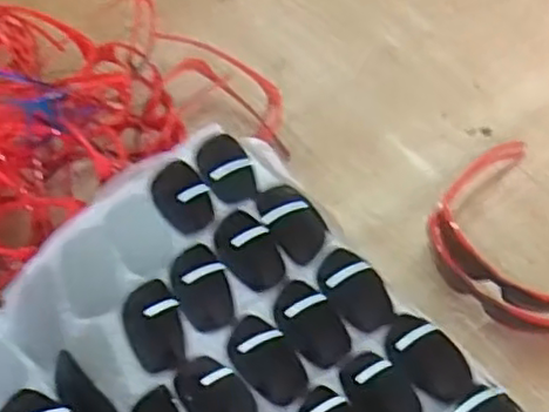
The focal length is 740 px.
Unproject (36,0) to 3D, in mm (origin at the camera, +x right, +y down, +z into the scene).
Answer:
(-233, -202, 727)

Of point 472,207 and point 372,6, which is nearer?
point 472,207

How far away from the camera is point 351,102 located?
65.4cm

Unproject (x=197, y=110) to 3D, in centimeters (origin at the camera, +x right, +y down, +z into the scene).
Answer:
(-6.6, -8.2, 63.7)

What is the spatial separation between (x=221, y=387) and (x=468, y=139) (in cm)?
31.6

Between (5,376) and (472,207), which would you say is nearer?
(5,376)

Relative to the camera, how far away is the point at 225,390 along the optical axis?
444 mm

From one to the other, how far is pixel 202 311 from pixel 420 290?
7.37 inches

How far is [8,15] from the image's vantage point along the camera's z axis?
642 mm

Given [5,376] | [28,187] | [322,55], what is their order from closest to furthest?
[5,376] → [28,187] → [322,55]

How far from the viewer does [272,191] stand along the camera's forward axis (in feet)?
1.558

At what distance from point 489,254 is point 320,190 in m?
0.143

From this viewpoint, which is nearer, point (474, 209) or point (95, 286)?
point (95, 286)

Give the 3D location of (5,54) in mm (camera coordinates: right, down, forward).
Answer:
(-233, -131, 640)

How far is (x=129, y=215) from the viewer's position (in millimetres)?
463

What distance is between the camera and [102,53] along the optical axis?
0.642m

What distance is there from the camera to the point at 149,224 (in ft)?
1.504

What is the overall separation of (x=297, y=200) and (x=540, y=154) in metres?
0.255

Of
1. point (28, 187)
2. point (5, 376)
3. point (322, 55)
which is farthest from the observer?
point (322, 55)

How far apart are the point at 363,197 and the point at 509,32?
228mm

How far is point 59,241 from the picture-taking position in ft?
1.496

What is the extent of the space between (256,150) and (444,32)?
0.291 m

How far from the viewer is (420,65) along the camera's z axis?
26.26 inches
